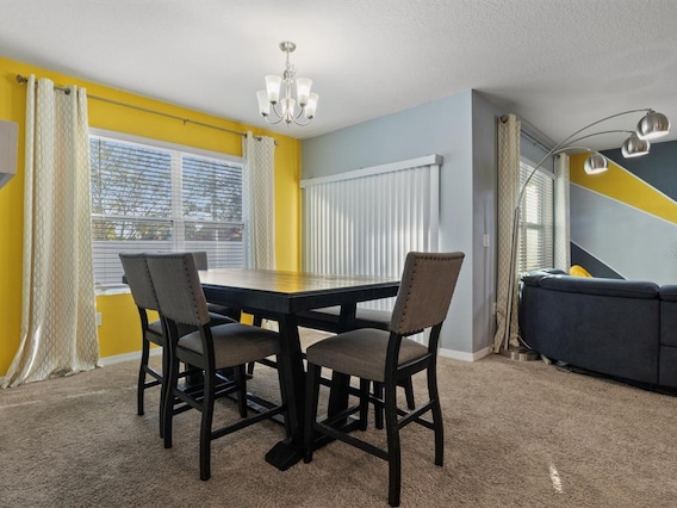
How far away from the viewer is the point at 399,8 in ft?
7.43

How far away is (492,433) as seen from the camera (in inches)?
83.5

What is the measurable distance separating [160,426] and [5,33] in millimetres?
2581

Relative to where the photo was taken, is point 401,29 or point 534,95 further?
point 534,95

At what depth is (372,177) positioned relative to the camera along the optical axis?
13.8 ft

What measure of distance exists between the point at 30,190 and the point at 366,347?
2681mm

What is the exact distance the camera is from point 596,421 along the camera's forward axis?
90.5 inches

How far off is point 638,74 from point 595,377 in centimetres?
234

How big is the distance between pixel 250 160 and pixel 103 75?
5.05 feet

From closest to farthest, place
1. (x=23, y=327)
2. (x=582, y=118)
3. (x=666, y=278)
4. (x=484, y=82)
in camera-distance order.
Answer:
(x=23, y=327) → (x=484, y=82) → (x=582, y=118) → (x=666, y=278)

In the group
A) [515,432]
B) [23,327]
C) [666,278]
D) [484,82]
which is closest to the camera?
[515,432]

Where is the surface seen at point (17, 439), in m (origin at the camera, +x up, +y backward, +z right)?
(-0.93, -1.97, -1.61)

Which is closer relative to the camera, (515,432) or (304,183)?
(515,432)

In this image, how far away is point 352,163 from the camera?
4.44 meters

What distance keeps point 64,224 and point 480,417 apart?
317 cm

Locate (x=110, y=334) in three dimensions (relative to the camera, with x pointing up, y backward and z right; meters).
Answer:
(-0.67, -3.31, -1.91)

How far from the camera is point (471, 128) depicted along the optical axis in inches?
138

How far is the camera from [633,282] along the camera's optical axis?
2.88 m

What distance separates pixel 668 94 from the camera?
362cm

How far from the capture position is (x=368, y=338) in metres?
1.86

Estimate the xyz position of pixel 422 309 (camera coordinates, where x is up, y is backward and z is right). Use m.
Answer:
(-0.22, -1.63, 0.34)

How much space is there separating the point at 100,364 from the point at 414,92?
3.46 meters

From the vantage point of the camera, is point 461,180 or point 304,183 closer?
point 461,180
